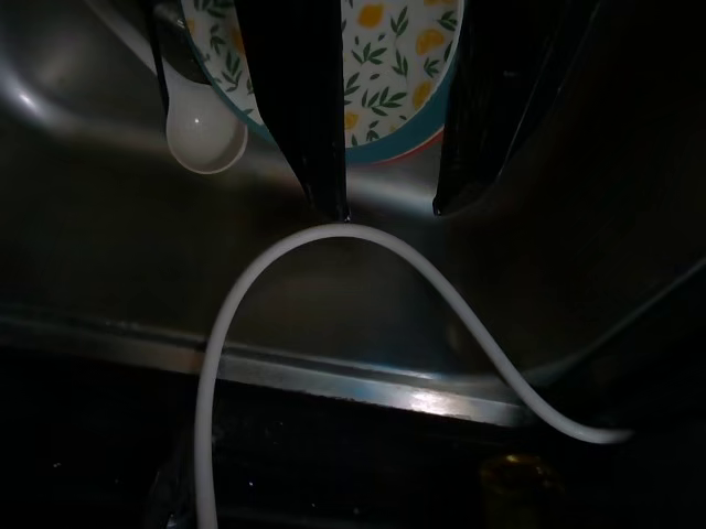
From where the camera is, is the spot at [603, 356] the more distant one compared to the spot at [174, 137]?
no
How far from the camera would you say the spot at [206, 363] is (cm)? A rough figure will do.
31 centimeters
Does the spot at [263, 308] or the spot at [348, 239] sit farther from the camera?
the spot at [348, 239]
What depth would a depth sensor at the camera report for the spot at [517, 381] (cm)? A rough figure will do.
31 centimeters
